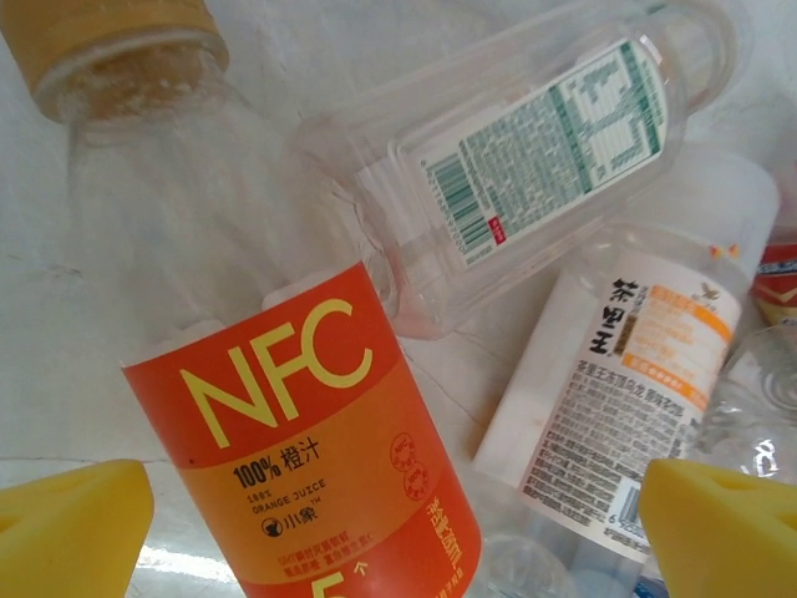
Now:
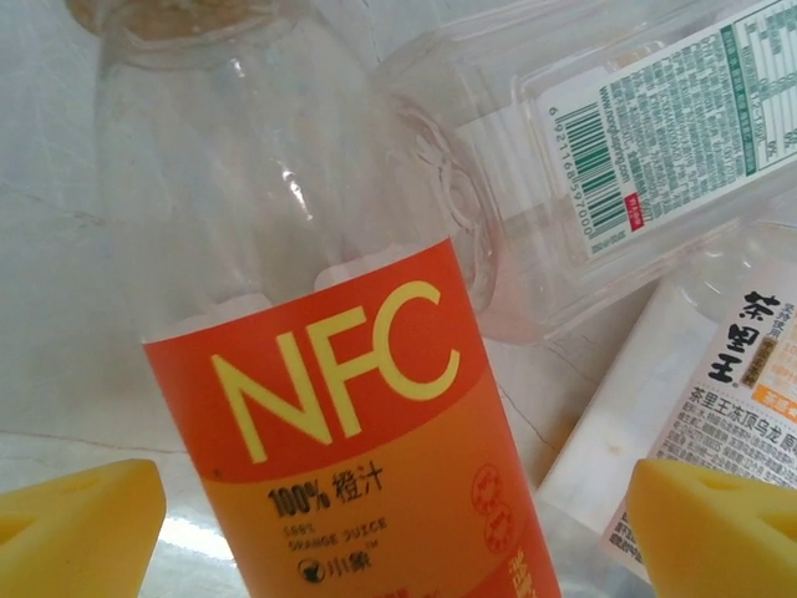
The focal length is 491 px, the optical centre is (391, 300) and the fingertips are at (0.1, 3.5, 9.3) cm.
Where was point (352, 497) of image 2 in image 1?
[297, 466]
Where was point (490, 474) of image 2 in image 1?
[405, 440]
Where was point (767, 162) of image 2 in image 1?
[600, 182]
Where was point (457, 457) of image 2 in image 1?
[376, 429]
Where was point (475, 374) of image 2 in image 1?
[387, 365]
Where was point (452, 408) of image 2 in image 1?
[369, 391]
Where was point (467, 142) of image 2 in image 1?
[363, 190]
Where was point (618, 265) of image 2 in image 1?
[489, 272]
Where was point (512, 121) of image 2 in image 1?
[393, 173]
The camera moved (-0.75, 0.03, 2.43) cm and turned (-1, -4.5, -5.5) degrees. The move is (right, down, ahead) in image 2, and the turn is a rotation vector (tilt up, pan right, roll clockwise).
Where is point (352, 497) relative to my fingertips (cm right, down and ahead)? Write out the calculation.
In image 1: (297, 466)
Lens distortion: small
Without the rotation = (297, 466) rotated by (1, 4.5, 5.5) degrees = (322, 447)
Parallax in y = 447 - 497 = -50 px
Pixels from centre = 447 - 300 = 147 px
Depth = (focal length · move down - pixels from centre · move ahead) / parallax = (491 · 0.03 - 147 · 2.43) / (-50) = (14.73 - 357.21) / (-50) = -342.48 / (-50) = 6.8 cm
Right of the camera = (x - centre x) · depth / focal length = (352 - 391) · 6.8 / 491 = -0.5 cm
Down from the camera = (y - centre y) · depth / focal length = (497 - 300) · 6.8 / 491 = 2.7 cm
Offset = (right, down, depth) - fingertips = (-0.5, 2.7, 6.8) - (0.1, 3.5, 9.3) = (-0.6, -0.8, -2.5) cm
Between the fingers? maybe
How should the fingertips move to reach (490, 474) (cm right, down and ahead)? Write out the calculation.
In image 1: (405, 440)
Lens distortion: small
Without the rotation = (405, 440) rotated by (1, 4.5, 5.5) degrees = (430, 434)
Parallax in x = 430 - 490 = -60 px
Pixels from centre = 430 - 391 = 39 px
Depth = (focal length · move right - pixels from centre · move ahead) / parallax = (491 · (-0.75) - 39 · 2.43) / (-60) = (-368.25 - 94.77) / (-60) = -463.02 / (-60) = 7.7 cm
Right of the camera = (x - centre x) · depth / focal length = (490 - 391) · 7.7 / 491 = 1.6 cm
Down from the camera = (y - centre y) · depth / focal length = (474 - 300) · 7.7 / 491 = 2.7 cm
Offset = (right, down, depth) - fingertips = (1.6, 2.7, 7.7) - (0.1, 3.5, 9.3) = (1.5, -0.8, -1.6) cm
Between the fingers? maybe
